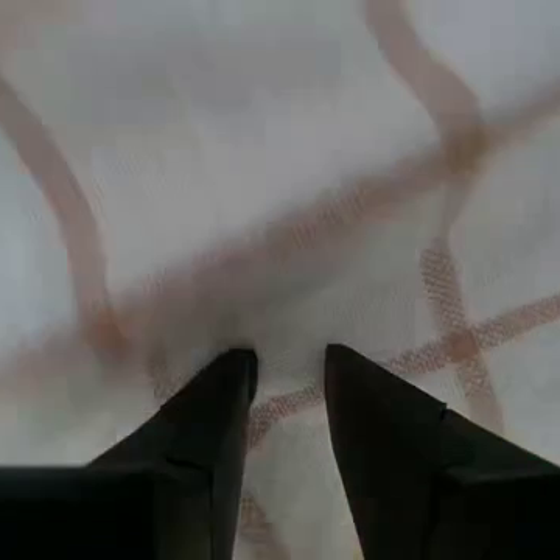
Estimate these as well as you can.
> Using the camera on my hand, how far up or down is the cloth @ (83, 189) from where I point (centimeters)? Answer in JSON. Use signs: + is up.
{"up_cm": 4.0}
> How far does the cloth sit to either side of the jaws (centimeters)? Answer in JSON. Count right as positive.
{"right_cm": -4.1}
